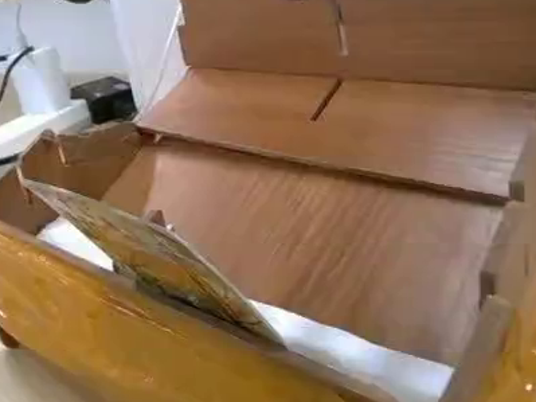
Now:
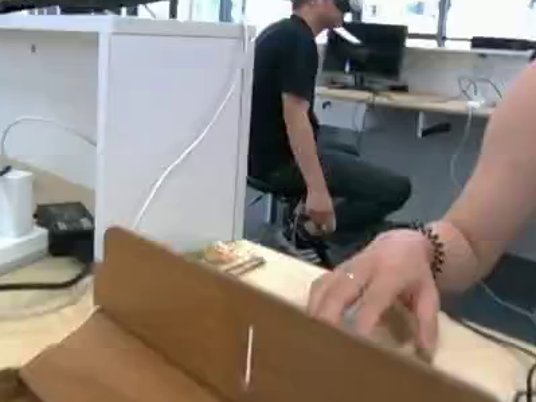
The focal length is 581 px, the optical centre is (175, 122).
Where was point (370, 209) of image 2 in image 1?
hidden
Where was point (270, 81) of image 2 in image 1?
out of view
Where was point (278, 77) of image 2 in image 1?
out of view
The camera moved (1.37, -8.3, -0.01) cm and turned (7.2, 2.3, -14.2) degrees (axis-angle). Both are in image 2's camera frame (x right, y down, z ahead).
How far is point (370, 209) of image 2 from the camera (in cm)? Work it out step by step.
In image 1: hidden, so can't triangulate
Depth: about 176.0 cm
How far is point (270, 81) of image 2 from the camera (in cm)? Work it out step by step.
In image 1: out of view, so can't triangulate
Depth: about 178.1 cm
